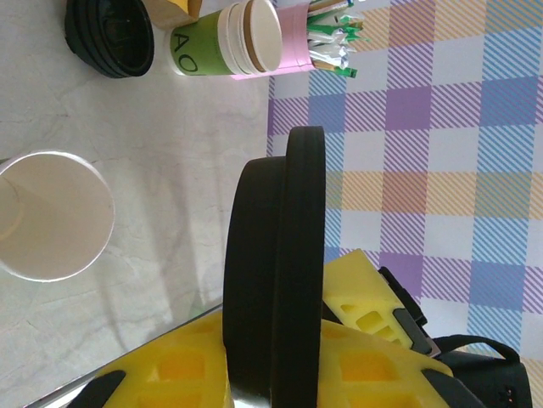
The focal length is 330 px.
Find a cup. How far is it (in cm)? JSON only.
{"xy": [57, 208], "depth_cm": 27.5}
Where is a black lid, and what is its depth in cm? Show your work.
Pixel: (108, 31)
Opposite edges: (66, 39), (153, 39)
Apparent size = 153 − 66 = 87 px
Physical size ≈ 8.9 cm
Distance from the camera = focal length × physical size ÷ apparent size = 330 × 8.9 ÷ 87 = 33.8 cm
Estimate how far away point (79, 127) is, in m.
0.346
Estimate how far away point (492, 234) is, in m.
0.646
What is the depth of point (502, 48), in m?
0.630
